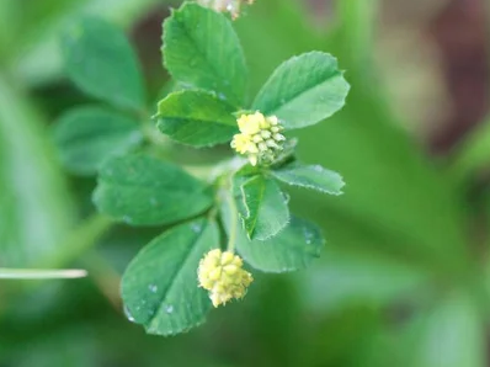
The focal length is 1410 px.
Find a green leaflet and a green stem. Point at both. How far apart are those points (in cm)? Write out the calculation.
Green leaflet: at (149, 191), depth ≈ 14.1 cm
Green stem: at (232, 207), depth ≈ 13.3 cm
Gap in the image plane ≈ 0.9 cm
Depth gap = 14.1 - 13.3 = 0.8 cm
Straight-line distance = √(gap in the image plane² + depth gap²) = √(0.9² + 0.8²) = 1.2 cm
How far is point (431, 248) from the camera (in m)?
0.20
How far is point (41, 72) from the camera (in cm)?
19.7
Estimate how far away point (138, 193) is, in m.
0.14
